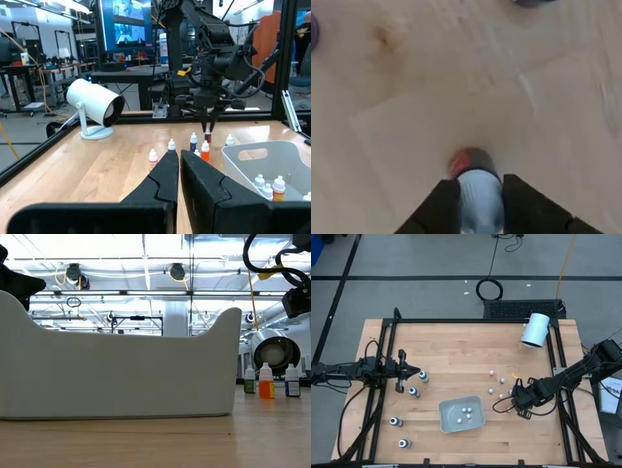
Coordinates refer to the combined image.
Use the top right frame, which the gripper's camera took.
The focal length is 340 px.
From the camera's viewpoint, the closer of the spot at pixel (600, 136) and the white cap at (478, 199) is the white cap at (478, 199).
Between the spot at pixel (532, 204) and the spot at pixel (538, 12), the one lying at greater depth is the spot at pixel (538, 12).
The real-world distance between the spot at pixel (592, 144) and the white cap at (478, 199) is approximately six centimetres.
